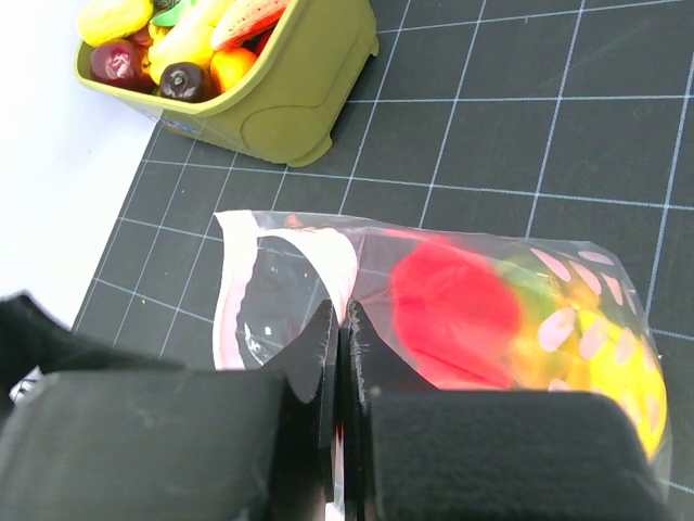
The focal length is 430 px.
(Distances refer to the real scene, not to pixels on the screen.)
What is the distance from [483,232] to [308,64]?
24.8 cm

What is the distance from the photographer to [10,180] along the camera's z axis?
0.620m

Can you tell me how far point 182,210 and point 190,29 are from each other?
0.255m

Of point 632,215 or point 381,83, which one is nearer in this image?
point 632,215

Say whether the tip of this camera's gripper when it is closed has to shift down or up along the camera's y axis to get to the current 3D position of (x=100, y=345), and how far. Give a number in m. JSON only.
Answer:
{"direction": "down", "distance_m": 0.040}

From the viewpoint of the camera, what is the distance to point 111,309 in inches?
25.55

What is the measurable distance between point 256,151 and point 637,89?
1.325 feet

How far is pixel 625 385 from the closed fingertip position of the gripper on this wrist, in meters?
0.285

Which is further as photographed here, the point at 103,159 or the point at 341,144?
the point at 103,159

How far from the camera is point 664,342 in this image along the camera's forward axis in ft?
1.084

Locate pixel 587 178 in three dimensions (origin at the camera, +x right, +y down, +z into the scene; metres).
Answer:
(0.222, -0.076, 0.392)

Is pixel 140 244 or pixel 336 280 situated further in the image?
pixel 140 244

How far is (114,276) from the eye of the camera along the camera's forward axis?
0.668 m

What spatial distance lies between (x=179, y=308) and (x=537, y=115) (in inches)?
19.71

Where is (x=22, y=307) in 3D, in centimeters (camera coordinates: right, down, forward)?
(-20.4, 3.0, 26.2)

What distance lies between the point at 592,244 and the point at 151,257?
580mm

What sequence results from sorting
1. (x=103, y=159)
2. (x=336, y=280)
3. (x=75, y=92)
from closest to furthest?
(x=336, y=280), (x=75, y=92), (x=103, y=159)

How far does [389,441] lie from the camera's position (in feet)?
0.105

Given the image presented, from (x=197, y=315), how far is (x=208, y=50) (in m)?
0.328

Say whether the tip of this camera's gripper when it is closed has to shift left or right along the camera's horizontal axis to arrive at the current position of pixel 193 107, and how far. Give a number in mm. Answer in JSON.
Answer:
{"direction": "left", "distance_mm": 151}

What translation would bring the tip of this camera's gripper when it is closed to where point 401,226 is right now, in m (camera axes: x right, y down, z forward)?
(0.060, -0.055, 0.313)

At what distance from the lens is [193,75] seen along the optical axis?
0.472m

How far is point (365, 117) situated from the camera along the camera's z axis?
53.3cm

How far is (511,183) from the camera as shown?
42.4cm

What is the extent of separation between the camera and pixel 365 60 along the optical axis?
1.726 feet

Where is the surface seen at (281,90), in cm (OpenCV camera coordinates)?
(-6.8, -17.1, 42.8)

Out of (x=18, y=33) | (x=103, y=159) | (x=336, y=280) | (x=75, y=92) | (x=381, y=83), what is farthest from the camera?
(x=103, y=159)
